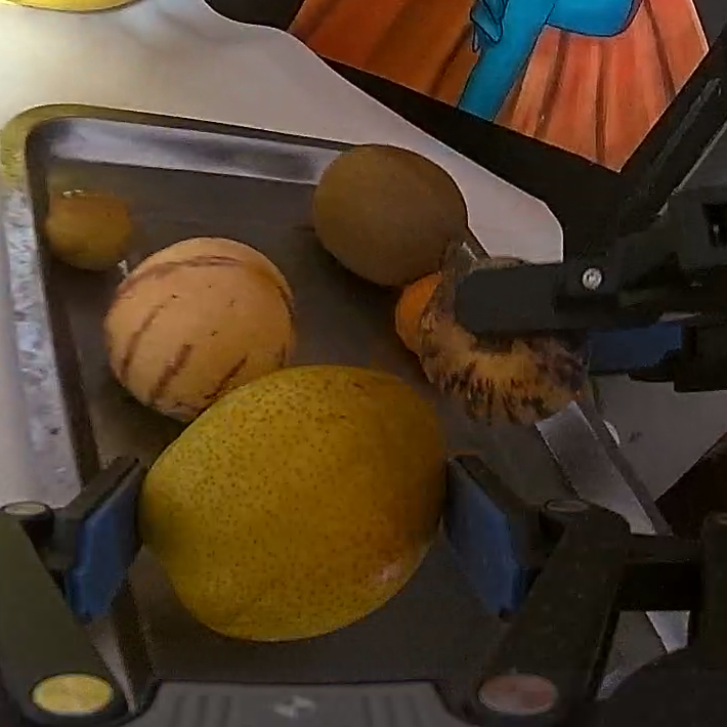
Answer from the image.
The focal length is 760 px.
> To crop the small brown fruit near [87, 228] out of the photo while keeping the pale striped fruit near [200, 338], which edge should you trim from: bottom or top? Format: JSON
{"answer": "top"}
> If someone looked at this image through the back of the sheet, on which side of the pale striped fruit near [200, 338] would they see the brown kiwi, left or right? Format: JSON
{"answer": "left"}
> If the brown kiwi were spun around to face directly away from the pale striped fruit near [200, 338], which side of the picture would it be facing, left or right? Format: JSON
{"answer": "right"}
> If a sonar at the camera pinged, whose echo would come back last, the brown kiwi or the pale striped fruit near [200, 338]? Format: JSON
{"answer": "the brown kiwi"}
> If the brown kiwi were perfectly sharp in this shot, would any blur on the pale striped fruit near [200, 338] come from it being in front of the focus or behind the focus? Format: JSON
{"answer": "in front of the focus"}
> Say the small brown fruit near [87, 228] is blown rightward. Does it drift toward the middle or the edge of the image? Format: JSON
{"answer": "the middle"}
